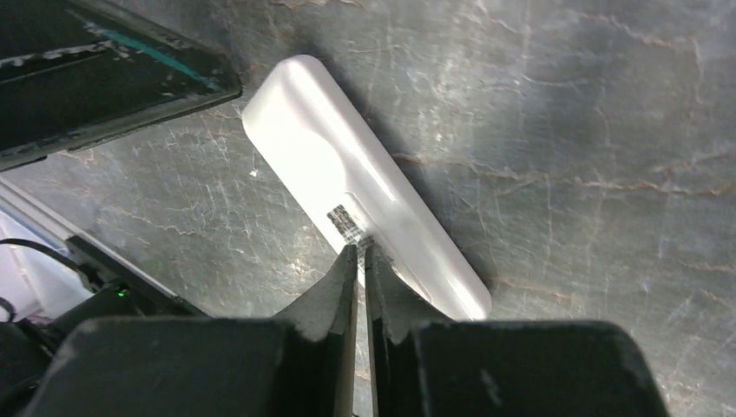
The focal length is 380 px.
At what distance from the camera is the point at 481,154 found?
0.135 meters

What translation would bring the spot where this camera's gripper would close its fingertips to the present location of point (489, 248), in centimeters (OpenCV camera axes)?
(5.1, -0.1, 0.1)

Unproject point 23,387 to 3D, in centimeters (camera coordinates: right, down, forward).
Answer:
(-23.2, 12.0, 25.3)

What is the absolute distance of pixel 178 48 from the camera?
119 millimetres

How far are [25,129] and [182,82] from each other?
4.4cm

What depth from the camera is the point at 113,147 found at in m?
0.262

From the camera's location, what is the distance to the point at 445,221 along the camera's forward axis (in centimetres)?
15.6

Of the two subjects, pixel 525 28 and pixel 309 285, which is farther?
pixel 309 285

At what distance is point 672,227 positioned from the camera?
4.56 inches

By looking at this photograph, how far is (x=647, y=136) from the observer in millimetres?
108

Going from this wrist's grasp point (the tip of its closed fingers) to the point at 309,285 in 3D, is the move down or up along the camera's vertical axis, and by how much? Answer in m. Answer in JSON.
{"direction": "down", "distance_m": 0.028}

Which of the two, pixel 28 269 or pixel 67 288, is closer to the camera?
pixel 67 288

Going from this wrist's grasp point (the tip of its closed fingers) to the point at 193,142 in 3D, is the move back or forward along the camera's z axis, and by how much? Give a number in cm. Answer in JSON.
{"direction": "forward", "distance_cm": 6.5}

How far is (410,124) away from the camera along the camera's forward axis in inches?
5.65

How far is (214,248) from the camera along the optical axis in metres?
0.257

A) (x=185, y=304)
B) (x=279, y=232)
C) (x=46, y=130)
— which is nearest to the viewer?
(x=46, y=130)

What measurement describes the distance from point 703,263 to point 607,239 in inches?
1.03

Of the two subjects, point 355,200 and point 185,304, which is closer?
point 355,200

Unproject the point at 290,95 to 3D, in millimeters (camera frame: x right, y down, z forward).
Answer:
(-29, -43, 142)

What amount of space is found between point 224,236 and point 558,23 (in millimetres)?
213

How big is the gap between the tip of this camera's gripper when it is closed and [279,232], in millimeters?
79

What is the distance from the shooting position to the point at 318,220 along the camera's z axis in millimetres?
162

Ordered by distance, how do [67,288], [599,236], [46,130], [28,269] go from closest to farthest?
[46,130] < [599,236] < [67,288] < [28,269]

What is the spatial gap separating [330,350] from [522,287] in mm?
128

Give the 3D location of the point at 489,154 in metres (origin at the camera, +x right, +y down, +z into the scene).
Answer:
(0.044, -0.020, 0.134)

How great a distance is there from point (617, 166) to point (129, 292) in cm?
37.6

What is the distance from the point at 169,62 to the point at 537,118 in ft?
0.391
